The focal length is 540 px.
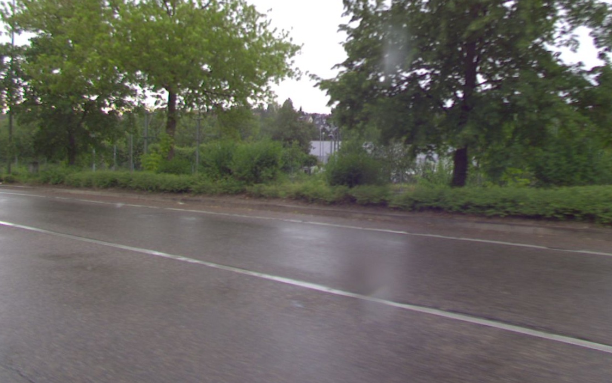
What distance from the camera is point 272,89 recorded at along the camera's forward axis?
19.4 m

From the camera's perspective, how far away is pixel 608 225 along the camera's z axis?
809 cm

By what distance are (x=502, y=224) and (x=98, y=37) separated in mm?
13047

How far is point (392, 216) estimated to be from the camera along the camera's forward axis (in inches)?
401

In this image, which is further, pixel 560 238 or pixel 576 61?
pixel 576 61

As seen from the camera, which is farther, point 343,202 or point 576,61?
point 343,202

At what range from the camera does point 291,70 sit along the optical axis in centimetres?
2075

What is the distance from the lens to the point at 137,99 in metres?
25.0

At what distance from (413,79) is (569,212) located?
4.55 meters

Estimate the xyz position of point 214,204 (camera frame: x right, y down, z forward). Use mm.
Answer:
(-2191, 278, 13460)

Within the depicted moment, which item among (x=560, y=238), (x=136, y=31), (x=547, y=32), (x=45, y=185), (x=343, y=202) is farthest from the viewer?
(x=45, y=185)

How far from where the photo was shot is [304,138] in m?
78.5

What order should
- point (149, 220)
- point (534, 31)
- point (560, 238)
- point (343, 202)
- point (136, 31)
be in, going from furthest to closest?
point (136, 31) → point (343, 202) → point (149, 220) → point (534, 31) → point (560, 238)

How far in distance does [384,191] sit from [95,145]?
52.9 ft

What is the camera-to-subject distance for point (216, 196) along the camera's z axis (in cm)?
1460

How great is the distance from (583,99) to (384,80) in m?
4.01

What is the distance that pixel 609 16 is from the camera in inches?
369

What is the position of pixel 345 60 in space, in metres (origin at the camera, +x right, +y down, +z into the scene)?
(0.89, -2.84, 11.90)

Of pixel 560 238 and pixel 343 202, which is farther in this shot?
pixel 343 202

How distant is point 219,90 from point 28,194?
22.8ft

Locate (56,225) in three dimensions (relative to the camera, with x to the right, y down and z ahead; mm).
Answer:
(-4557, 584, 10447)

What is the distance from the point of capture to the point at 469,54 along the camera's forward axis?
38.9 ft

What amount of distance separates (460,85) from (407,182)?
7.57 feet
